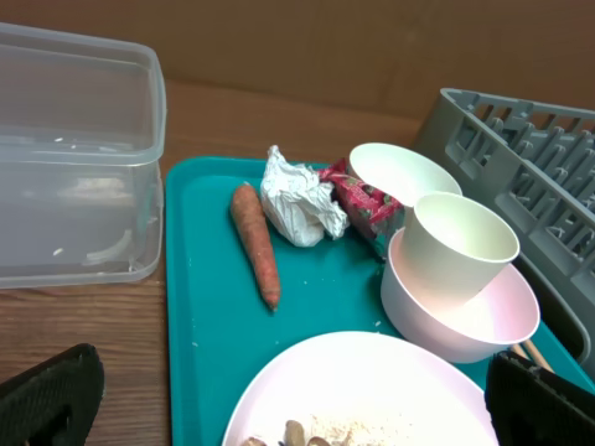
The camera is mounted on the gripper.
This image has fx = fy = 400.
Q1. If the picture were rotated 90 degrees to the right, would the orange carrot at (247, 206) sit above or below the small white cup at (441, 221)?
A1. Above

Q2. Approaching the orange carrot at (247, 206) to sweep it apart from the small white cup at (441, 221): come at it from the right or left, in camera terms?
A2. Right

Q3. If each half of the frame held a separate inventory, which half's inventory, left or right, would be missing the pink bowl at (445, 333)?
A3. Left

